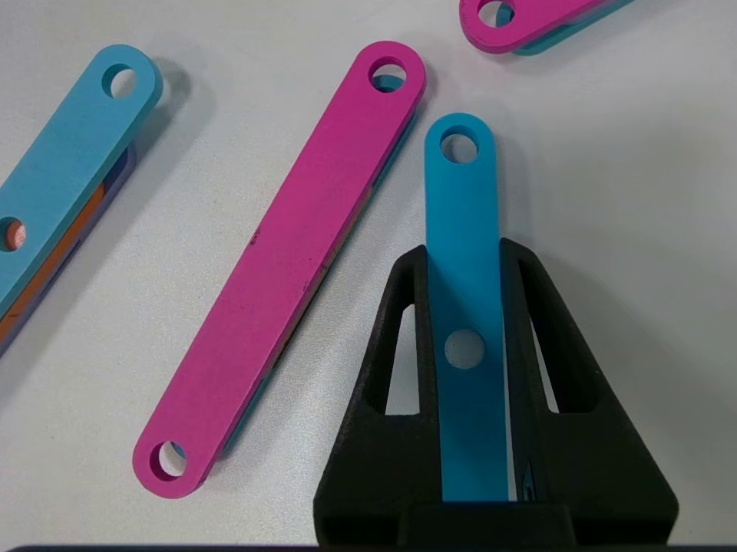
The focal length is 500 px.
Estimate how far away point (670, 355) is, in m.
0.127
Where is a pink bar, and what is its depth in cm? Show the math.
Pixel: (323, 194)
Opposite edges: (154, 492), (406, 47)
Span in pixels = √((406 - 154)² + (492 - 47)²) = 511 px
True span ≈ 12.7 cm
Depth = focal length · true span / span in pixels = 500 · 12.7 / 511 = 12.4 cm
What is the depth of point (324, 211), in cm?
12.4
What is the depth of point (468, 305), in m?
0.121
